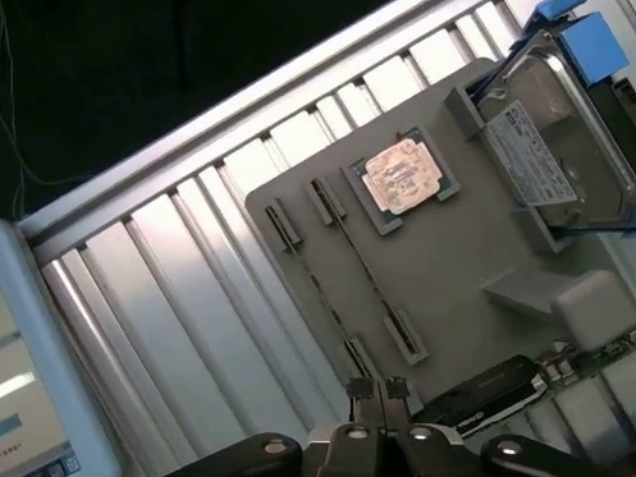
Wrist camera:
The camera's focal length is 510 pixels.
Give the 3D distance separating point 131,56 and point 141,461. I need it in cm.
109.6 cm.
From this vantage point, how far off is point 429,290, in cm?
35.6 cm.
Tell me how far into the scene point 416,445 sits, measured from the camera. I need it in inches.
4.0 in.
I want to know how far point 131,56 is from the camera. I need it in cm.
123.3 cm.
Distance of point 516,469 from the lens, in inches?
3.6 in.
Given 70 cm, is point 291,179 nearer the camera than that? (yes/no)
Yes.
